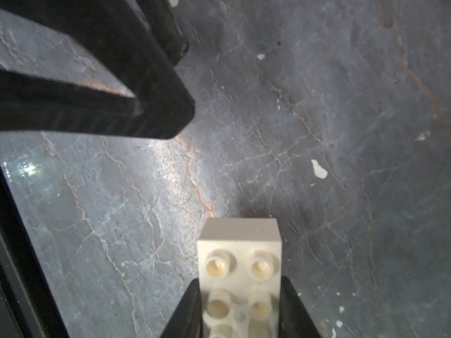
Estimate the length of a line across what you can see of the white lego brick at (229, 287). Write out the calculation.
True span: about 3.0 cm
Edges: (200, 287), (280, 287)
Span in the image = 280 - 200 = 80 px
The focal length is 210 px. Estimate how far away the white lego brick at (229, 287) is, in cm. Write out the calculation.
Depth = focal length * true span / span in the image = 210 * 3.0 / 80 = 7.9 cm
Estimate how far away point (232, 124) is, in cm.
11.6
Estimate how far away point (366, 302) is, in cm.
12.2
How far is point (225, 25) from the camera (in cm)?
11.0
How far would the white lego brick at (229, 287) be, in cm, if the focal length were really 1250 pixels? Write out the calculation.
Depth = focal length * true span / span in the image = 1250 * 3.0 / 80 = 46.9 cm
